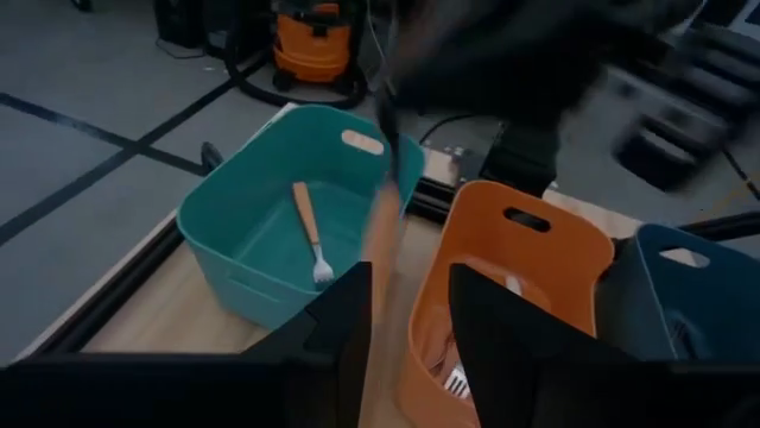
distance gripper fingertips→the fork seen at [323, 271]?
Something like 14.2 inches.

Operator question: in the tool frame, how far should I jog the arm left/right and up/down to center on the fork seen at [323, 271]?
Move the gripper 3.2 inches left and 6.4 inches down.

